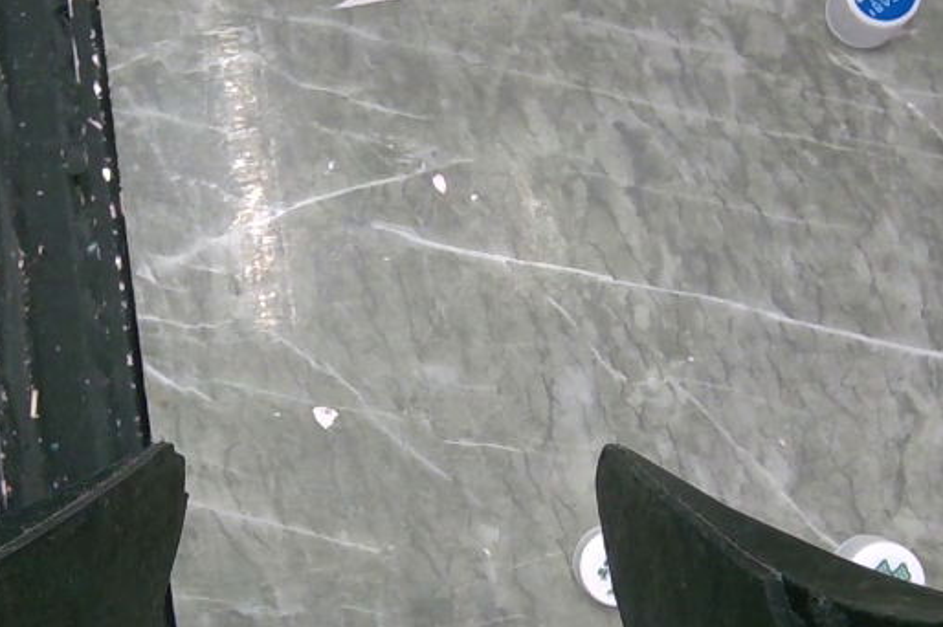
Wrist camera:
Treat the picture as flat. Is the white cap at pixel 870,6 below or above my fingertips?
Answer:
above
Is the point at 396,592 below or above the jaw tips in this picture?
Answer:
below
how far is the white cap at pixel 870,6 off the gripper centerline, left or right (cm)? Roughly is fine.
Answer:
18 centimeters right
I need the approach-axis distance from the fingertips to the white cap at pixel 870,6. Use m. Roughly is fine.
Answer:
0.21 meters
